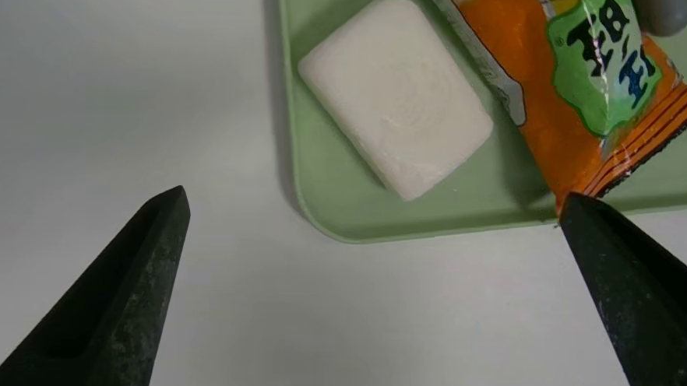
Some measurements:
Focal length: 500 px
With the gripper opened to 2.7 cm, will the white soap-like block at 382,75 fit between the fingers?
no
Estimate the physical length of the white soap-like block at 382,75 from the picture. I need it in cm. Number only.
8.5
